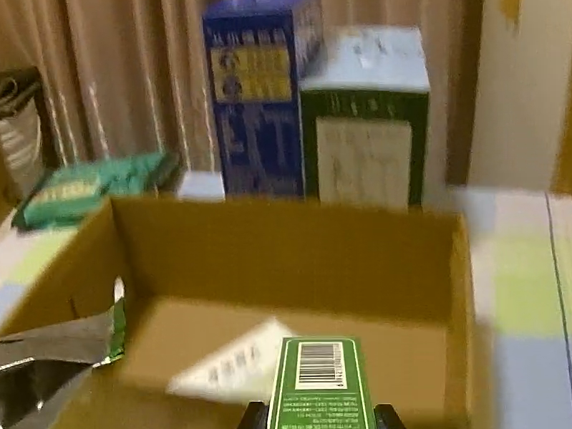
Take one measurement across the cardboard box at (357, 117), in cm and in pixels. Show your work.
Actual span ≈ 12.2 cm
Opposite edges: (301, 117), (428, 117)
Span in the image = 428 − 301 = 127 px
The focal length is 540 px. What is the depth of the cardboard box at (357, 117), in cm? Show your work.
Distance from the camera = focal length × actual span ÷ span in the image = 540 × 12.2 ÷ 127 = 51.9 cm
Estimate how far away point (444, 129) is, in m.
1.474
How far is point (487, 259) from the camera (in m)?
0.594
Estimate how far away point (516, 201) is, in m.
0.689
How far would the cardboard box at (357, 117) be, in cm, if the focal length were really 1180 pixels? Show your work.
Distance from the camera = focal length × actual span ÷ span in the image = 1180 × 12.2 ÷ 127 = 113.4 cm
